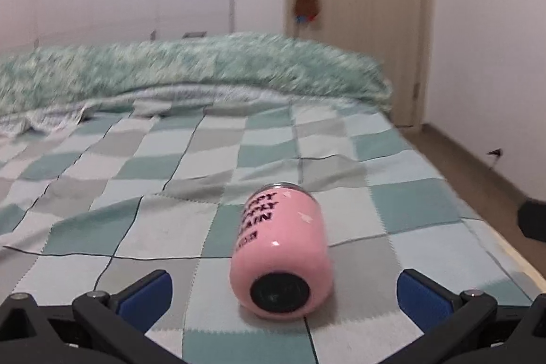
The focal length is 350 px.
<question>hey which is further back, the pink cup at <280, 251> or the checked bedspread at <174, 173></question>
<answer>The checked bedspread</answer>
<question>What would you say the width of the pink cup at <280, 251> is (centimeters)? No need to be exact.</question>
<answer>7 centimetres</answer>
